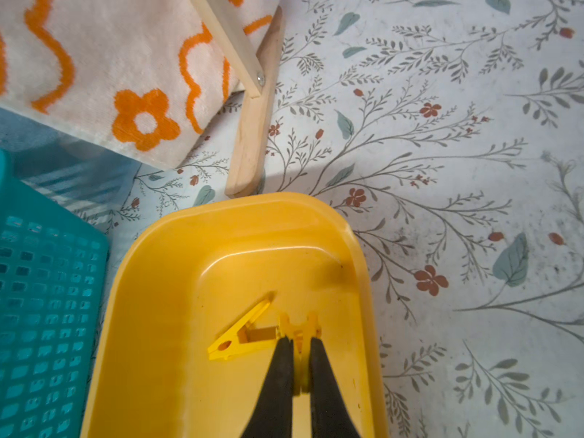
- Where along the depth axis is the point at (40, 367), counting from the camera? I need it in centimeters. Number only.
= 19.1
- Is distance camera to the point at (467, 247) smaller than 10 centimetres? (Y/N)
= N
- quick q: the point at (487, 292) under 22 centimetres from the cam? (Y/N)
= Y
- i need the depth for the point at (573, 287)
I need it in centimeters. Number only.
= 13.8
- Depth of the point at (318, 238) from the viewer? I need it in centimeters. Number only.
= 18.1
